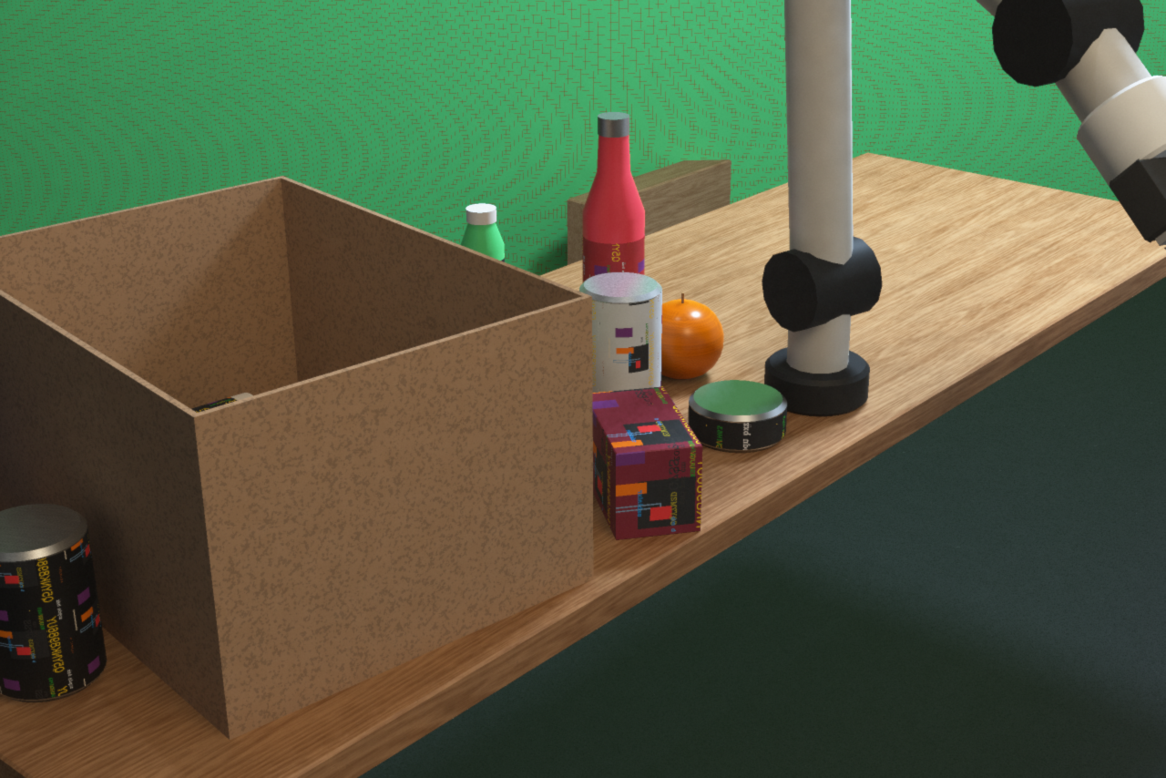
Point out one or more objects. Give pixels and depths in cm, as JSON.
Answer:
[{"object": "can", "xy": [738, 415], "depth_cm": 136.9}]

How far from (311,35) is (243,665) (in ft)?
10.041

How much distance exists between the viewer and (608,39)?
390.2cm

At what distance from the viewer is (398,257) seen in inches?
49.84

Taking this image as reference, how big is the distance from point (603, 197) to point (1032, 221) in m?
0.689

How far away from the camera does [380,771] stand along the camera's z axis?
7.364 feet

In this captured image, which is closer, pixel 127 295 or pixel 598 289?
pixel 127 295

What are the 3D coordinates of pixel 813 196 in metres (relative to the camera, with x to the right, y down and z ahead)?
(0.198, -0.166, 1.395)

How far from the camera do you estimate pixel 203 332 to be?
137.0 cm

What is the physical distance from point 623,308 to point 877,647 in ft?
4.184

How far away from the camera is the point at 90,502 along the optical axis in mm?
1085

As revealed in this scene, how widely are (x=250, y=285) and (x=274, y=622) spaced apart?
1.499 feet

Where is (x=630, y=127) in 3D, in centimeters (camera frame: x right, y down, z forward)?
(11.8, -64.1, 399.1)

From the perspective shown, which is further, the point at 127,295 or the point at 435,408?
the point at 127,295

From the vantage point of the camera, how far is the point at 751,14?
389.9cm

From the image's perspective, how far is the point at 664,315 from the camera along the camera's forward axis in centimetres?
150.0

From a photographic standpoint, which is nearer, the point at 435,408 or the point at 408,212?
the point at 435,408

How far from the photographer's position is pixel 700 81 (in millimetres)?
3956
